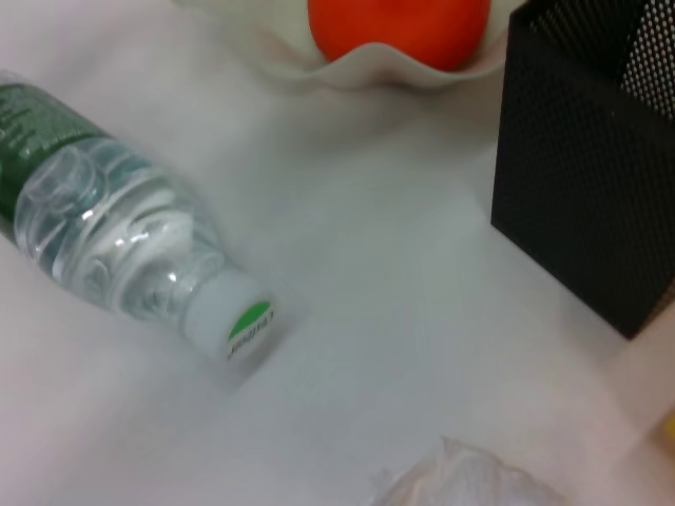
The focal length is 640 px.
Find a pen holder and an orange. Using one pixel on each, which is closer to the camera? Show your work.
Pen holder: at (584, 197), depth ≈ 20.0 cm
Orange: at (439, 32), depth ≈ 27.7 cm
Depths: 20.0 < 27.7
Closer to the camera: pen holder
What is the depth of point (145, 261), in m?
0.235
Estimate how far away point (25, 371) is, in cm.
27.2
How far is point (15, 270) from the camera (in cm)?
29.6
